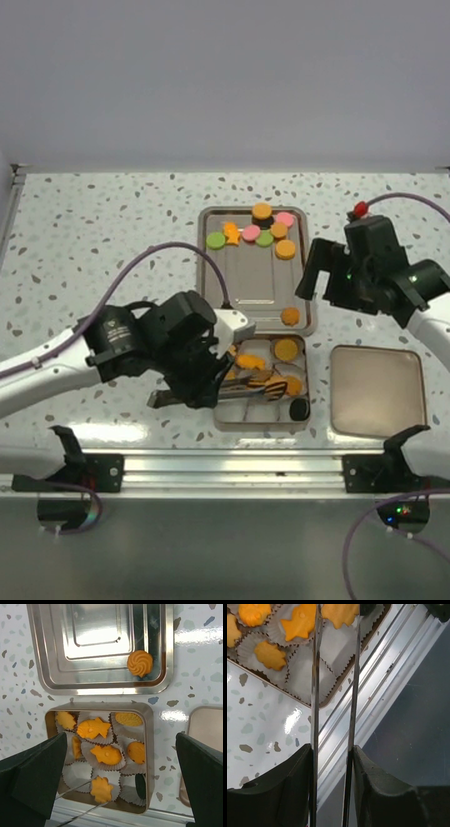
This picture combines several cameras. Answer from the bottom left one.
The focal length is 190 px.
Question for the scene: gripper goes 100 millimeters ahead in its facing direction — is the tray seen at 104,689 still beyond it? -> Yes
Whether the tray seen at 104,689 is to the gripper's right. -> No
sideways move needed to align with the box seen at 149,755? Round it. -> Around 5 centimeters right.
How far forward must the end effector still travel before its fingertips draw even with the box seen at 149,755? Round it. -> About 7 centimeters, forward only.
